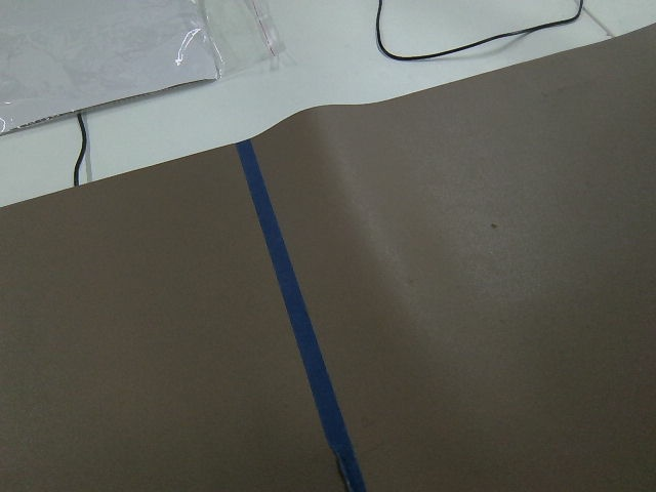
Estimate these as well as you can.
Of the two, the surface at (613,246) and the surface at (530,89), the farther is the surface at (530,89).
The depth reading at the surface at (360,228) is 10.8 inches.
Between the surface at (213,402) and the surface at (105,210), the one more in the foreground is the surface at (213,402).
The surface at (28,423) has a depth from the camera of 9.0 inches.
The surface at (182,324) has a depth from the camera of 9.9 inches.
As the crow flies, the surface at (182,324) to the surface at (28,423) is 3.3 inches.
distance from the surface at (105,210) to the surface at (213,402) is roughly 5.6 inches
